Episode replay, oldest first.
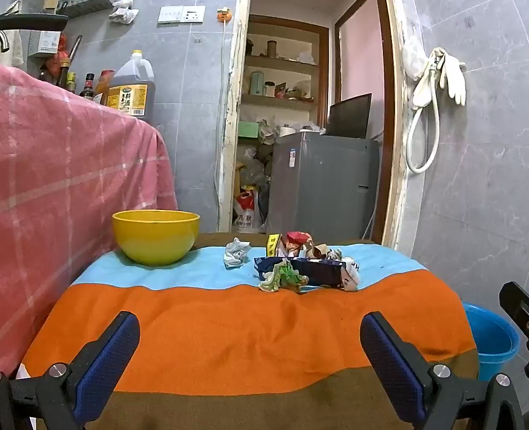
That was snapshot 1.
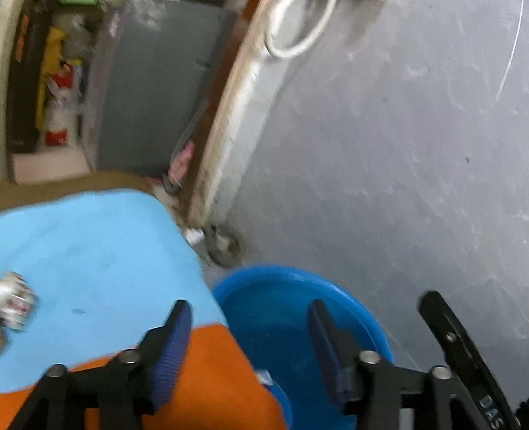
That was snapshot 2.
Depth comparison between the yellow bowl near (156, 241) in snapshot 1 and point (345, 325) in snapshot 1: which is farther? the yellow bowl near (156, 241) in snapshot 1
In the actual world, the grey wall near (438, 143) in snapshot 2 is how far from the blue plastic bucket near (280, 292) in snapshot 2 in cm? Just about 46 cm.
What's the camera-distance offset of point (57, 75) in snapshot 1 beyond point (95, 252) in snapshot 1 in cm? My estimate is 26 cm.
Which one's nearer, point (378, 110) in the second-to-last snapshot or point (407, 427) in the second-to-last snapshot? That would be point (407, 427) in the second-to-last snapshot.
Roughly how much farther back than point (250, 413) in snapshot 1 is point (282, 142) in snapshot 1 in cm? Close to 141 cm.
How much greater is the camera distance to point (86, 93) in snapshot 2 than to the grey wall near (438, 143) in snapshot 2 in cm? The gap is 57 cm.
